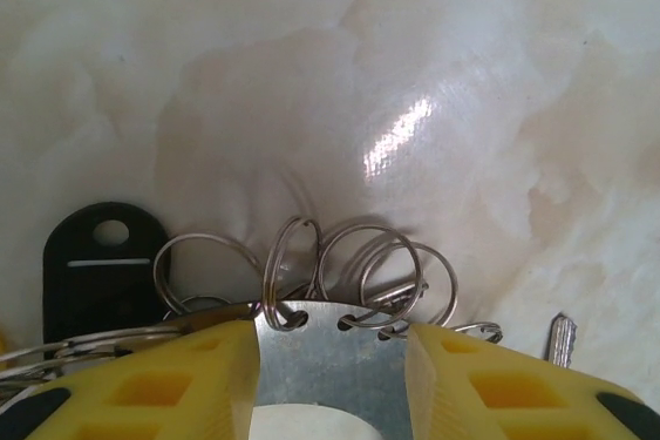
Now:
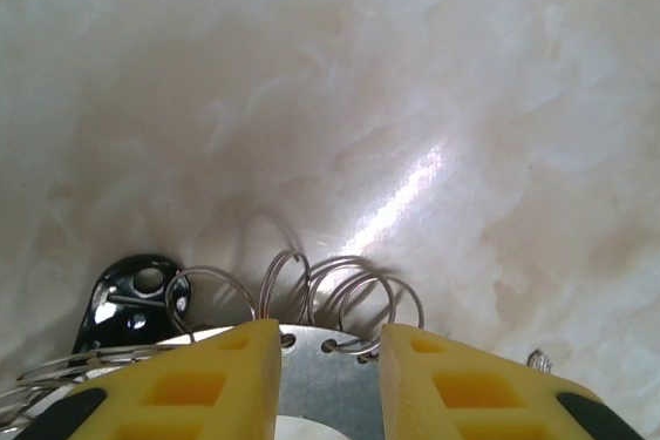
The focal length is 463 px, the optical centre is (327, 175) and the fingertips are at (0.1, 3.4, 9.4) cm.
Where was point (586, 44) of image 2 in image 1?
out of view
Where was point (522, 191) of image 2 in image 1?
[572, 73]
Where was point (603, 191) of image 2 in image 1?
out of view
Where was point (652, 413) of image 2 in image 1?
out of view
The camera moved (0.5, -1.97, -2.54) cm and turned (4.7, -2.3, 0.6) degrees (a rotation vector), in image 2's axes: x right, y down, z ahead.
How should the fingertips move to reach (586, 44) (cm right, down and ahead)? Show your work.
Same point in image 1: out of view, so can't triangulate
Depth ≈ 12.2 cm
Right of the camera = (x - centre x) * depth / focal length = (586 - 327) * 12.2 / 463 = 6.8 cm
Down from the camera = (y - centre y) * depth / focal length = (44 - 175) * 12.2 / 463 = -3.5 cm
Offset = (right, down, depth) - fingertips = (6.8, -3.5, 12.2) - (0.1, 3.4, 9.4) = (6.7, -6.9, 2.8) cm
Would the fingertips close on that exact spot? no
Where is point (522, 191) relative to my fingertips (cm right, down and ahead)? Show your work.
Same point in image 1: (572, 73)
Lens distortion: small
With the camera's turn undone = (572, 73) rotated by (-4.7, 2.3, -0.6) degrees = (592, 108)
Parallax in y = 108 - 191 = -83 px
Pixels from centre = 108 - 175 = -67 px
Depth = (focal length * move down - pixels from centre * move ahead) / parallax = (463 * (-1.97) - (-67) * (-2.54)) / (-83) = (-912.11 - 170.18) / (-83) = -1082.29 / (-83) = 13.0 cm
Right of the camera = (x - centre x) * depth / focal length = (522 - 327) * 13.0 / 463 = 5.5 cm
Down from the camera = (y - centre y) * depth / focal length = (191 - 175) * 13.0 / 463 = 0.4 cm
Offset = (right, down, depth) - fingertips = (5.5, 0.4, 13.0) - (0.1, 3.4, 9.4) = (5.4, -3.0, 3.6) cm
Would the fingertips close on that exact spot? no
